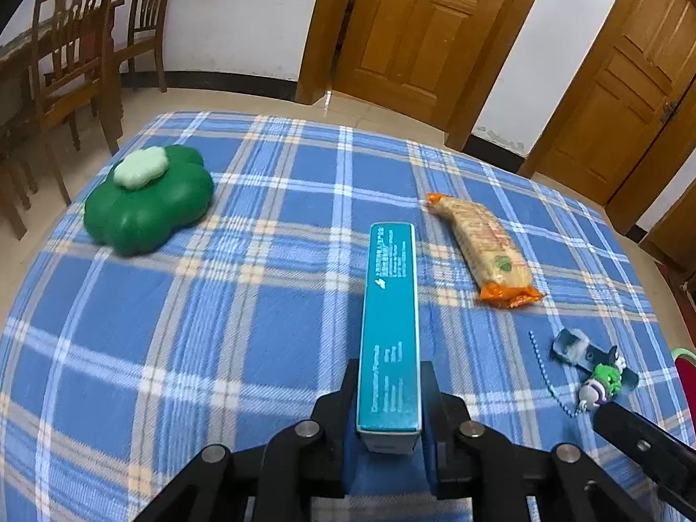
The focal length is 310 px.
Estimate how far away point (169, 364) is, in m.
0.12
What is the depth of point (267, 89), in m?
1.43
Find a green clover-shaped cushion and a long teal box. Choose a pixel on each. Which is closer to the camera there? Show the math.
Green clover-shaped cushion: pixel (136, 221), depth ≈ 12.6 cm
Long teal box: pixel (388, 408), depth ≈ 8.9 cm
Compare the depths: 8.9 < 12.6
Closer: long teal box
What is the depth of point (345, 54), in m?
1.51
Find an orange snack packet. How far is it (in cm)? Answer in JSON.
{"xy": [499, 267], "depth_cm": 18.5}
